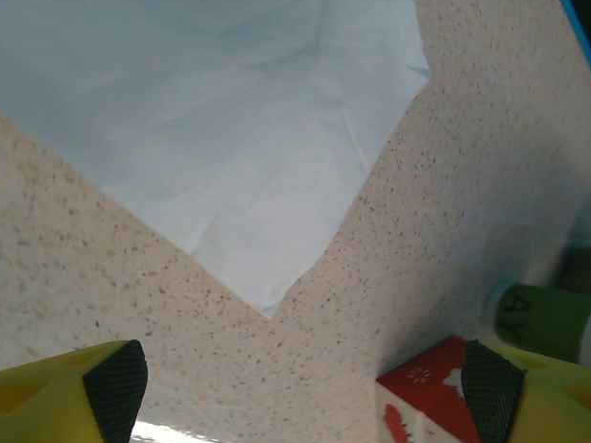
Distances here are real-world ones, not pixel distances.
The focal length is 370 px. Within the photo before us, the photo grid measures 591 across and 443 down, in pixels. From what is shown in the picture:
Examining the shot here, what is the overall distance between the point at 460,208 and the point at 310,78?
22.9 cm

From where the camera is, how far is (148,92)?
5.90 inches

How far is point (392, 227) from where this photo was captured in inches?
12.24

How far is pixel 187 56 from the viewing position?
155 mm

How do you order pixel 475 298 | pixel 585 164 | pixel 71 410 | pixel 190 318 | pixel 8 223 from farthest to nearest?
pixel 585 164, pixel 475 298, pixel 190 318, pixel 8 223, pixel 71 410

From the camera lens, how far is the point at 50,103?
13.8 cm

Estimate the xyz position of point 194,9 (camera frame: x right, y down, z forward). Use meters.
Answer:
(-0.042, -0.088, 0.154)

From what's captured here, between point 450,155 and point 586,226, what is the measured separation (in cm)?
31.6

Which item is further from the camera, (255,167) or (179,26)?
(255,167)

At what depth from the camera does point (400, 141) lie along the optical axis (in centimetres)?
30.3

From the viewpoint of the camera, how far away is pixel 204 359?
0.238 meters

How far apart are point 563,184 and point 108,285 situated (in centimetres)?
51.0

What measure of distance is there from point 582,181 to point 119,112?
1.829 feet

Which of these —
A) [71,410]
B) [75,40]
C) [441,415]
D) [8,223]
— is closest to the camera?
[71,410]

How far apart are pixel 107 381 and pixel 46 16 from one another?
0.415 feet

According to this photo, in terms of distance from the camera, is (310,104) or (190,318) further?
(190,318)

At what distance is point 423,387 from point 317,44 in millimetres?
271

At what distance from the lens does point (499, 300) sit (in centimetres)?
38.7

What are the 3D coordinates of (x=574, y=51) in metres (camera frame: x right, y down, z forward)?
(0.325, -0.199, 0.430)

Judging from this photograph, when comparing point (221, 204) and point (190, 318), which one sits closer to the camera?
point (221, 204)

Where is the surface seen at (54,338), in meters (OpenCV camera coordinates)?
(-0.126, 0.061, 0.193)

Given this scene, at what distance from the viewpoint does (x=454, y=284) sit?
0.364m

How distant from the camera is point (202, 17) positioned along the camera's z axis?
0.156m
